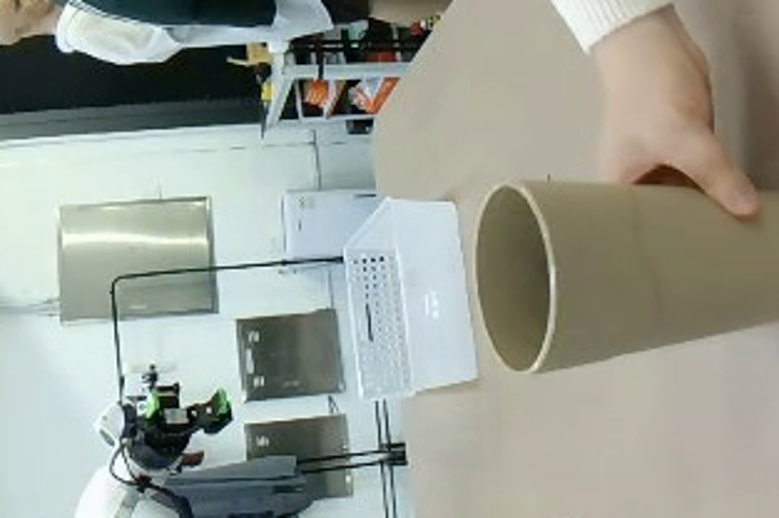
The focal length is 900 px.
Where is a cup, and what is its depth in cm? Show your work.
Location: (650, 275)
Endpoints: (631, 188), (663, 344)
Span in the image = √((663 - 631)² + (344 - 188)²) = 159 px
Real span ≈ 7.2 cm
Depth = focal length · real span / span in the image = 900 · 7.2 / 159 = 40.8 cm
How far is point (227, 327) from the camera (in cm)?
426.9
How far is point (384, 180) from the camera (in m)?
1.26
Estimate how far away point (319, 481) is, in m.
4.23
